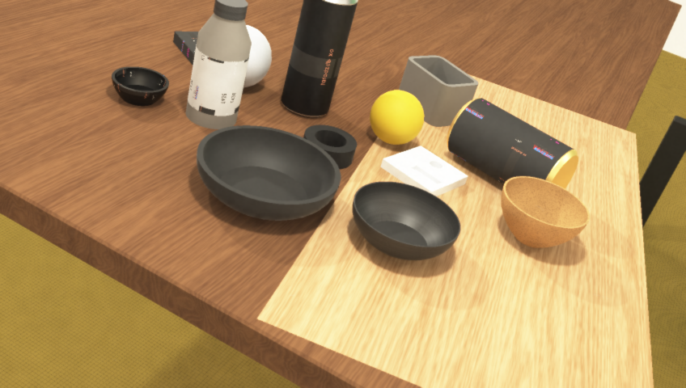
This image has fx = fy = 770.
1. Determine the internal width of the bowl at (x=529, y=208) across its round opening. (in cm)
approximately 7.8cm
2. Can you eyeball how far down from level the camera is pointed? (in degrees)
approximately 31°
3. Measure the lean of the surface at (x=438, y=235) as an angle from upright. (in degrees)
approximately 47°
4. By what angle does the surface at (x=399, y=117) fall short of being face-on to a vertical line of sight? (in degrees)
approximately 64°
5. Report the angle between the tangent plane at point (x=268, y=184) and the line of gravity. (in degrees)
approximately 90°
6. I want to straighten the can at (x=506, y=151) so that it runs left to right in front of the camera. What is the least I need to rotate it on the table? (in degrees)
approximately 42°
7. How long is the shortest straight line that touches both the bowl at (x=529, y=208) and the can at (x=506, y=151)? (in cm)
approximately 0.4cm
